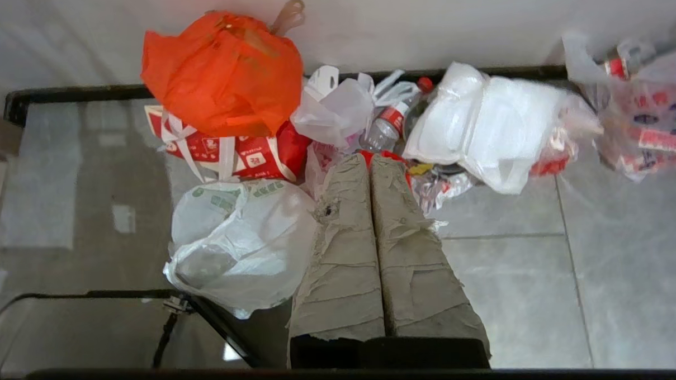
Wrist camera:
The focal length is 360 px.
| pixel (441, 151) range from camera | 666 mm |
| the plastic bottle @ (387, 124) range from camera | 748 mm |
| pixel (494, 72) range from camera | 808 mm |
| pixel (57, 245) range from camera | 758 mm |
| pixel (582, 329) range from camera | 693 mm |
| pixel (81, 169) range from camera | 797 mm |
